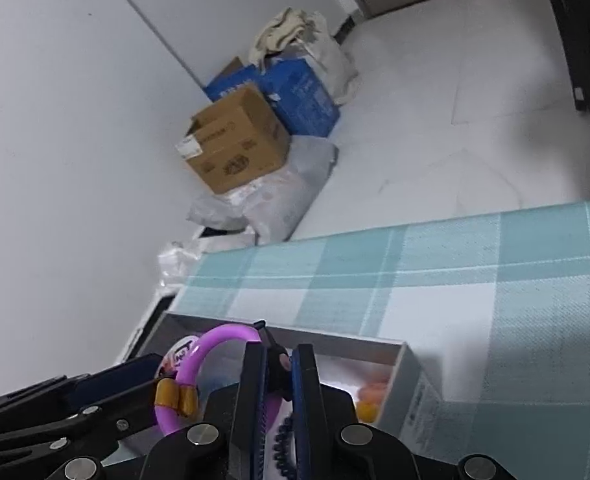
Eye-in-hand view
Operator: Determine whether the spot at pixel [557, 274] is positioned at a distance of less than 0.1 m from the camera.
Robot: no
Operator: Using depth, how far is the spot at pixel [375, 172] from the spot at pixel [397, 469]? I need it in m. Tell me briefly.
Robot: roughly 1.096 m
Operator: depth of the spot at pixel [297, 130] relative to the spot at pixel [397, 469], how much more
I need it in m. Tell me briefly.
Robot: 1.231 m farther.
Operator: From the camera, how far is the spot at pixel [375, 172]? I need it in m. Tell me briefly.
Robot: Estimated at 1.114 m.
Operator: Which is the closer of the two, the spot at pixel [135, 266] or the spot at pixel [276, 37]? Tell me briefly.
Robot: The spot at pixel [135, 266].
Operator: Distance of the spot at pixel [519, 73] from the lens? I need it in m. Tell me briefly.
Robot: The camera is 1.051 m from the spot at pixel [519, 73].
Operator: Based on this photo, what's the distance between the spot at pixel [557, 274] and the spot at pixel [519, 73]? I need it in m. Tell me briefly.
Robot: It comes to 1.167 m.
